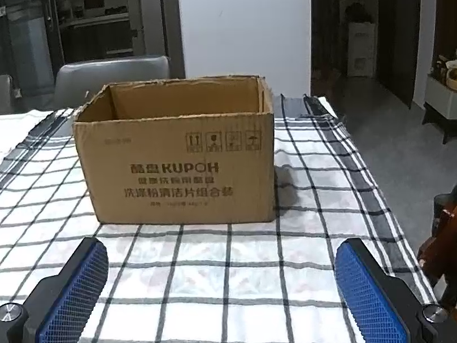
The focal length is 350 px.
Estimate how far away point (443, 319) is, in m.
0.068
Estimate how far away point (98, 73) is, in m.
0.936
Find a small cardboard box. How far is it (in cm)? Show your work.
Position in the image: (170, 151)
Edges: (78, 154), (273, 148)
Size in the image = √((273 − 78)² + (154 − 148)²) = 195 px
True size ≈ 22.9 cm
Distance from the camera = focal length × true size / size in the image = 350 × 22.9 / 195 = 41.1 cm
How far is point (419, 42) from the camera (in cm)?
242.9
